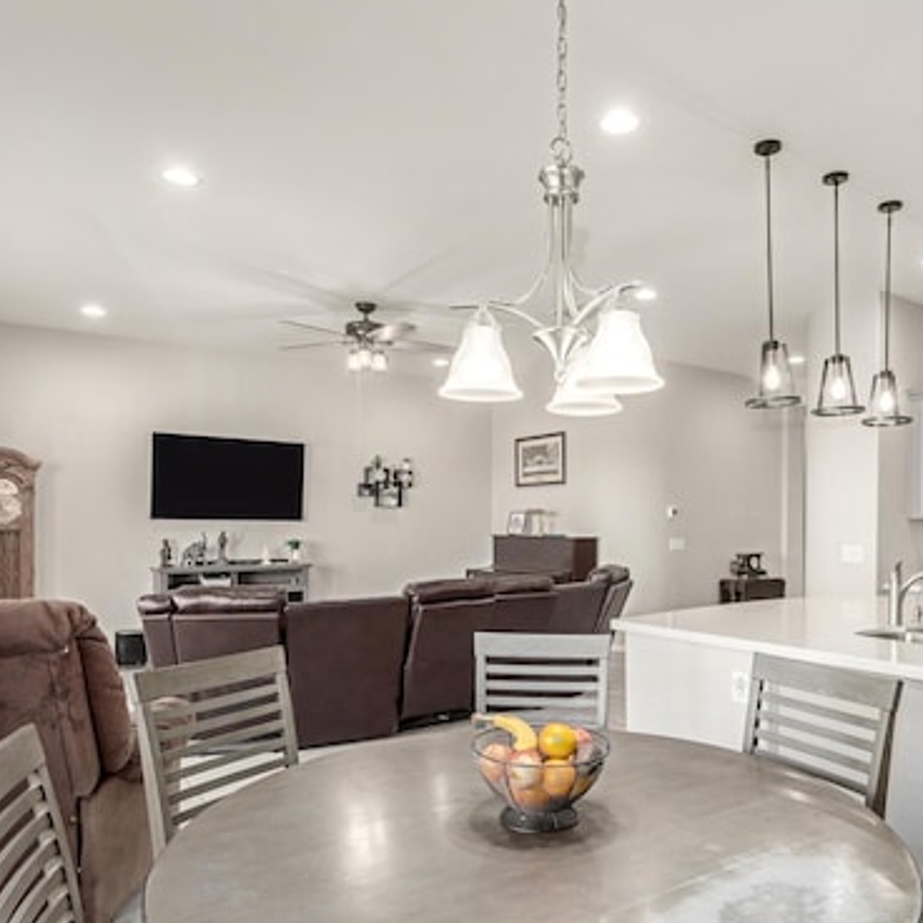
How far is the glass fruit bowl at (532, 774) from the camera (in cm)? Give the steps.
Endpoints: (474, 753), (609, 753)
Physical size ≈ 24.2 cm
Size in the image = 609 − 474 = 135 px
Focal length ≈ 820 px
Depth = focal length × physical size ÷ size in the image = 820 × 24.2 ÷ 135 = 147.0 cm
